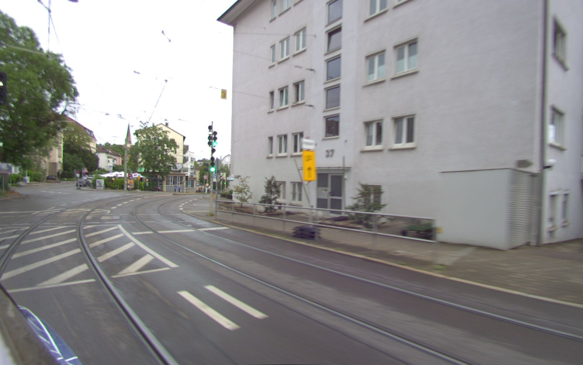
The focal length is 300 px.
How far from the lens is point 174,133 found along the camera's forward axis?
245 ft

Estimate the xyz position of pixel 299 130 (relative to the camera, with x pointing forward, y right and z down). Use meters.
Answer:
(17.01, 0.73, -2.76)

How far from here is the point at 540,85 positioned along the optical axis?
870cm

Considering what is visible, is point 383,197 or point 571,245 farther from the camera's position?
point 383,197

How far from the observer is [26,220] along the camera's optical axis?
1259 cm

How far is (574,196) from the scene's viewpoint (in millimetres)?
11980

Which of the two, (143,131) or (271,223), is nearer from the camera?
(271,223)

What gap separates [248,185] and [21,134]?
78.2 feet

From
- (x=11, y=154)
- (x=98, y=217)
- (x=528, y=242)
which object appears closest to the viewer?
(x=528, y=242)

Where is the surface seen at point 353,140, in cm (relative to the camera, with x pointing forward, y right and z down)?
(1386, 305, -184)

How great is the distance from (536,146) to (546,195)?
4.65 feet

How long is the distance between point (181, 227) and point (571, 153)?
48.9 ft

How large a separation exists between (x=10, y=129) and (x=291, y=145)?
30.0 metres

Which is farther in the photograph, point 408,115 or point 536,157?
point 408,115

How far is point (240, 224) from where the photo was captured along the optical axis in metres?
11.7

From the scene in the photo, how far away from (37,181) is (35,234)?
6979 centimetres

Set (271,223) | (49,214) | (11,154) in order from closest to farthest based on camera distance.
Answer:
(271,223) < (49,214) < (11,154)

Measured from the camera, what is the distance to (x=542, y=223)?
8.83 meters

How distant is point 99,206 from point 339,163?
1759 cm

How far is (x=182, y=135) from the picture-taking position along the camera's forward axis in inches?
2964

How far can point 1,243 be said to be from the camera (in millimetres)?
7493

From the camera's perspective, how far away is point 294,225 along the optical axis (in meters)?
11.4

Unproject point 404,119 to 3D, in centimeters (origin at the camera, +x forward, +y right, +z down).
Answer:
(1281, 497, -252)
